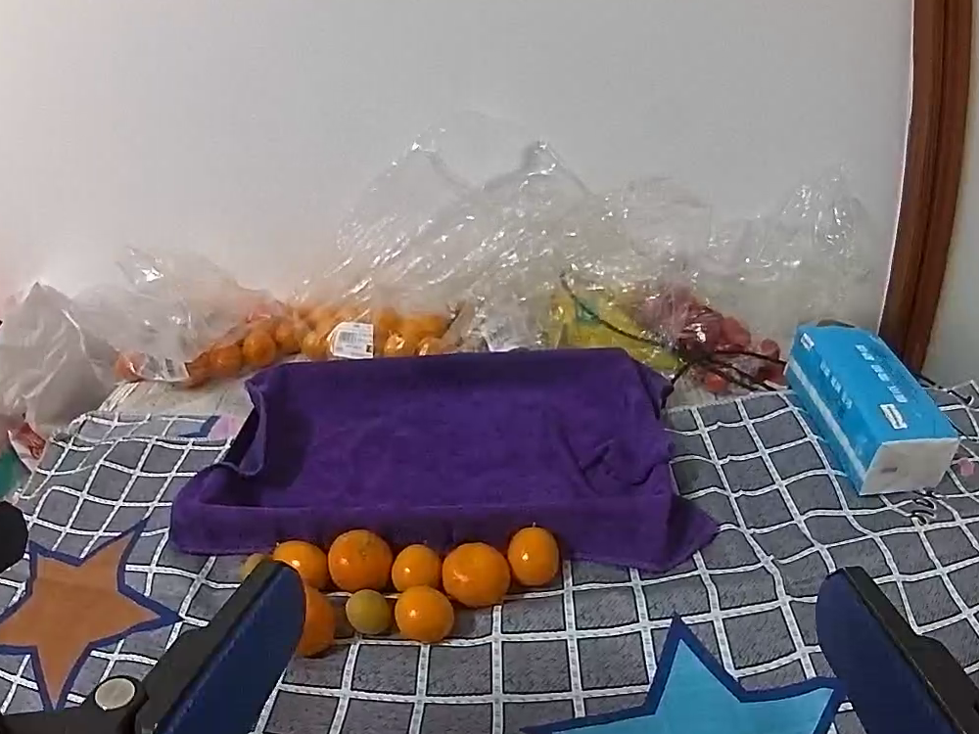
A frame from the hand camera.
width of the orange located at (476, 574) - 4 cm
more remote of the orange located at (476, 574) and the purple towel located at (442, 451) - the purple towel
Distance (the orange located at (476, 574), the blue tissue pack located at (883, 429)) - 30 cm
